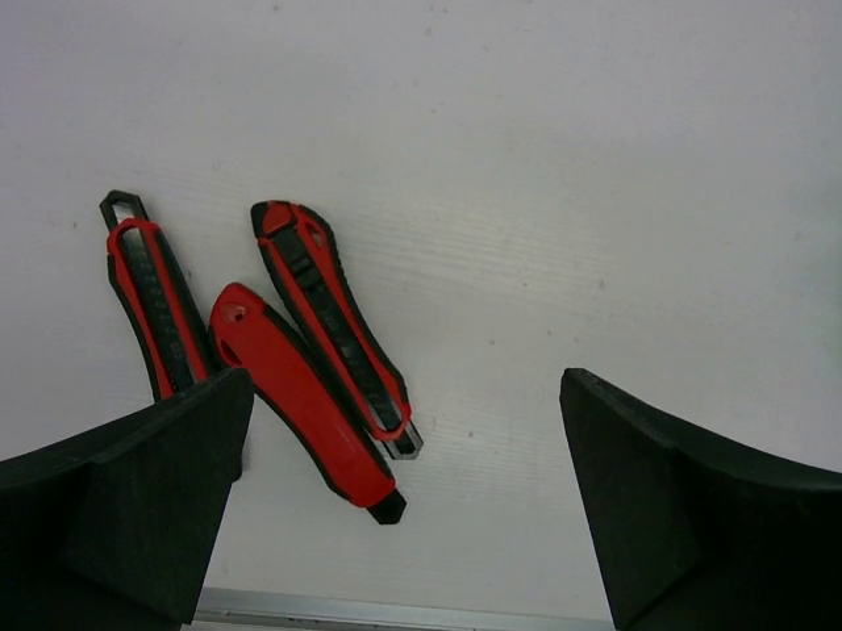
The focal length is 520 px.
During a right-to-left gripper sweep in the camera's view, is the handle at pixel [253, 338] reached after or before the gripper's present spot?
After.
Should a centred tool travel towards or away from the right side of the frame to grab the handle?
Away from.
